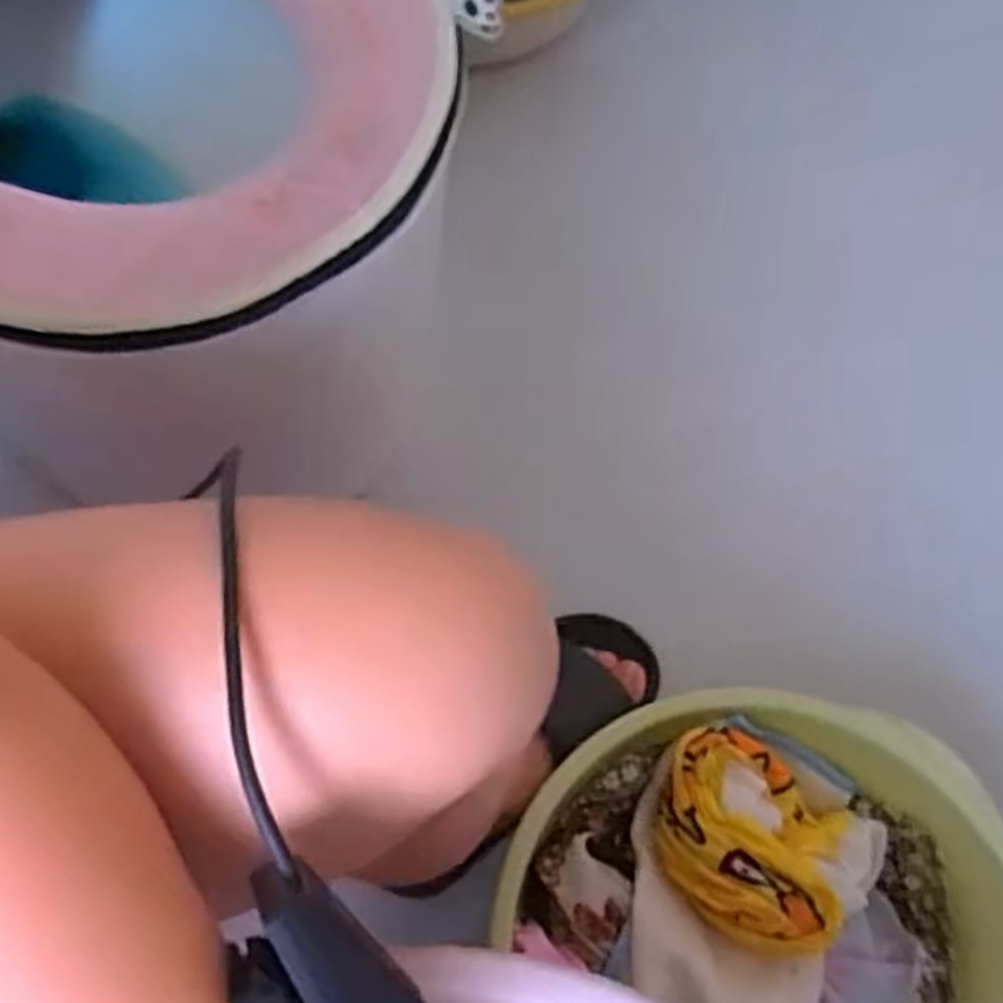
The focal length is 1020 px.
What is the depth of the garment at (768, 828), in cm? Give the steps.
Opposite edges: (664, 763), (865, 904)
Actual span: about 15.8 cm
Span in the image = sqrt((865 - 664)^2 + (904 - 763)^2) = 246 px
Depth = focal length * actual span / span in the image = 1020 * 15.8 / 246 = 65.5 cm
